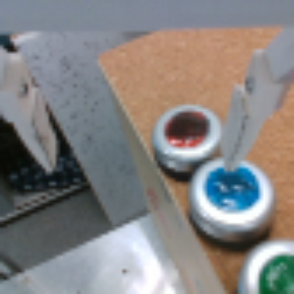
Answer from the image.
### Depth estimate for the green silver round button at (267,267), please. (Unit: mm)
251 millimetres.

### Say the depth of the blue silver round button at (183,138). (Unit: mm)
331 millimetres.

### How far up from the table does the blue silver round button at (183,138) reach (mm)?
41 millimetres.

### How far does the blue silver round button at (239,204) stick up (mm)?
43 millimetres.

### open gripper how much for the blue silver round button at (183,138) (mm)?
65 millimetres.

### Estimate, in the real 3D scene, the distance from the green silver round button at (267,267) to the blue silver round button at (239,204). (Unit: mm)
50 millimetres.

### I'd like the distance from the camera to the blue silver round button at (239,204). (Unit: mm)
281 millimetres.

